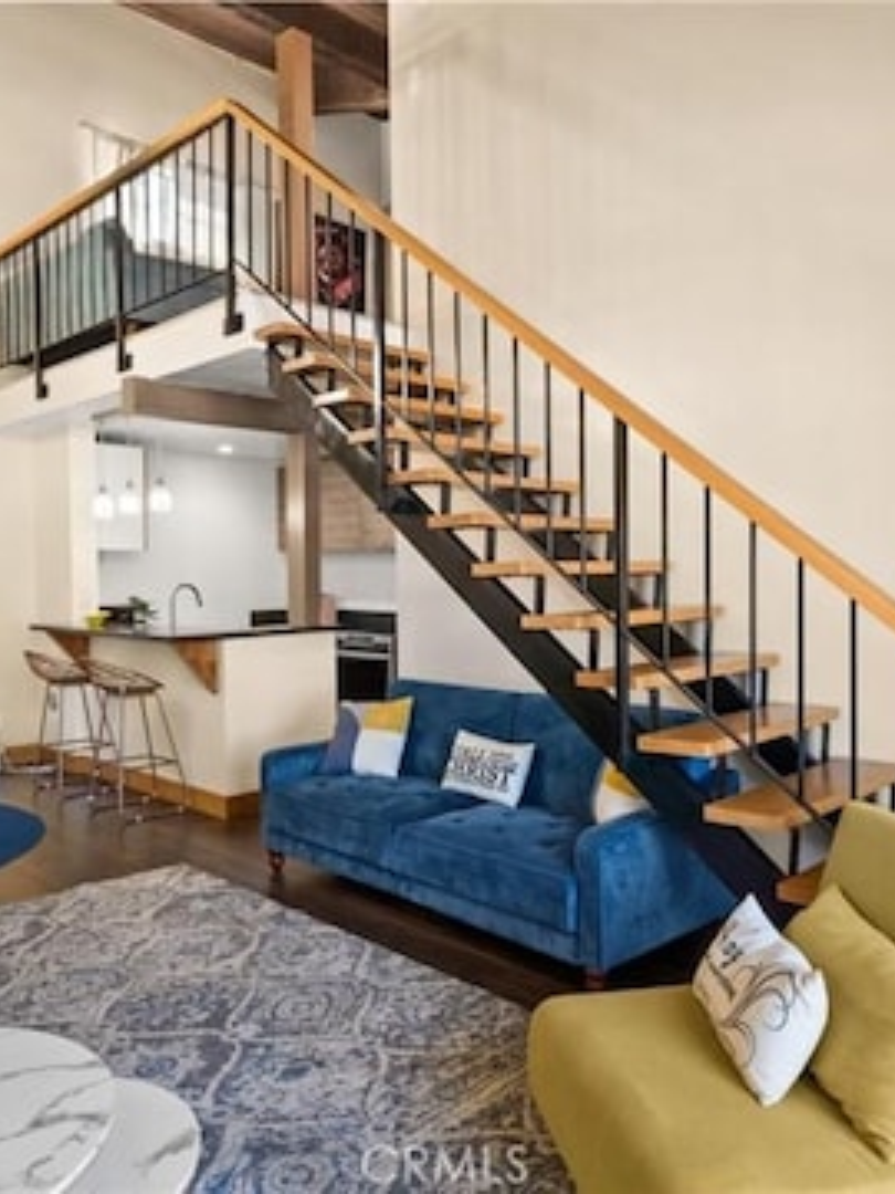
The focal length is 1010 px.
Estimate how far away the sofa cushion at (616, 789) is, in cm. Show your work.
Opposite edges: (609, 761), (609, 822)
True size ≈ 20.7 cm
Size in pixels = 822 − 761 = 61 px
Depth = focal length × true size / size in pixels = 1010 × 20.7 / 61 = 342.7 cm
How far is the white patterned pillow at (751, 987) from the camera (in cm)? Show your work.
Opposite edges: (708, 944), (810, 1062)
True size ≈ 28.8 cm
Size in pixels = √((810 − 708)² + (1062 − 944)²) = 156 px
Depth = focal length × true size / size in pixels = 1010 × 28.8 / 156 = 186.5 cm
